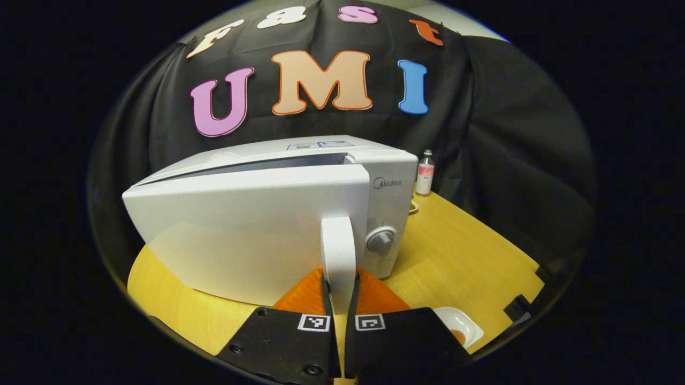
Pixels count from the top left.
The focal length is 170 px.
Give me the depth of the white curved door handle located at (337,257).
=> 10.3 centimeters
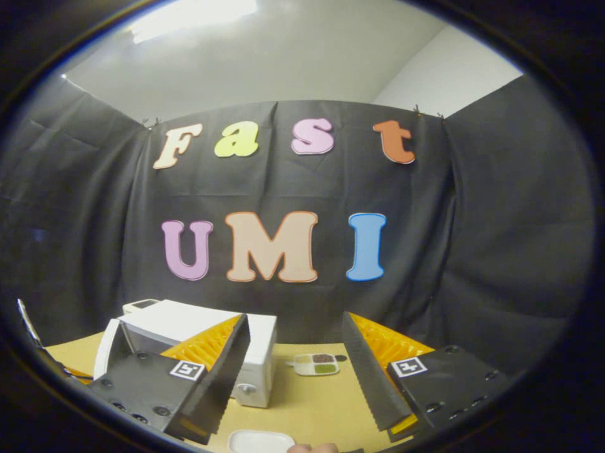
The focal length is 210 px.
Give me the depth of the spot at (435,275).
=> 77.8 centimeters
